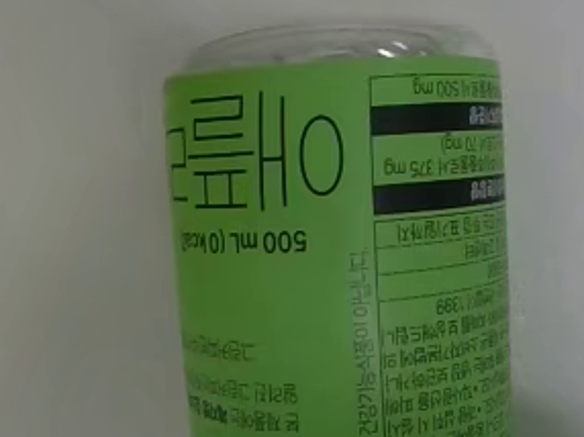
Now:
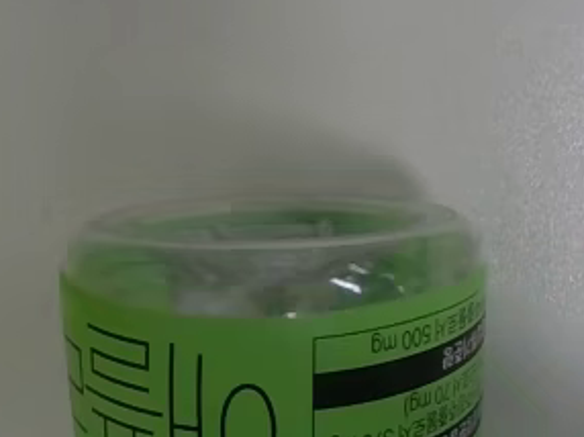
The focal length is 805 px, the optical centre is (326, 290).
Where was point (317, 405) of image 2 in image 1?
[374, 132]
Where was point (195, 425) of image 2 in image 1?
[279, 156]
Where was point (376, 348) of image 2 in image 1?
[417, 90]
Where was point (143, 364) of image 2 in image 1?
[238, 114]
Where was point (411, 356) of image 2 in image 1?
[444, 103]
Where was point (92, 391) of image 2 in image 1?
[194, 157]
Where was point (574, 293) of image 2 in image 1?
[578, 138]
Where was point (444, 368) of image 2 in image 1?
[471, 122]
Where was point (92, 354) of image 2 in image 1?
[195, 124]
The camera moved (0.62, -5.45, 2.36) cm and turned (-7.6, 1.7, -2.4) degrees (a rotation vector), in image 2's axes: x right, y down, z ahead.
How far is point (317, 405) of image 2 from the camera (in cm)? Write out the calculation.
Same point in image 1: (374, 132)
Lens distortion: small
Without the rotation = (374, 132) rotated by (7.6, -1.7, 2.4) degrees = (360, 20)
Disparity in y = 20 − 405 = -385 px
Pixels from centre = 20 − 290 = -270 px
Depth = (focal length × move down − pixels from centre × move ahead) / disparity = (805 × (-5.45) − (-270) × 2.36) / (-385) = (-4387.25 − (-637.2)) / (-385) = -3750.05 / (-385) = 9.7 cm
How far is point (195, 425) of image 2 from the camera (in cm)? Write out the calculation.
Same point in image 1: (279, 156)
Lens distortion: small
Without the rotation = (279, 156) rotated by (7.6, -1.7, 2.4) degrees = (261, 40)
Disparity in y = 40 − 425 = -385 px
Pixels from centre = 40 − 290 = -250 px
Depth = (focal length × move down − pixels from centre × move ahead) / disparity = (805 × (-5.45) − (-250) × 2.36) / (-385) = (-4387.25 − (-590)) / (-385) = -3797.25 / (-385) = 9.9 cm
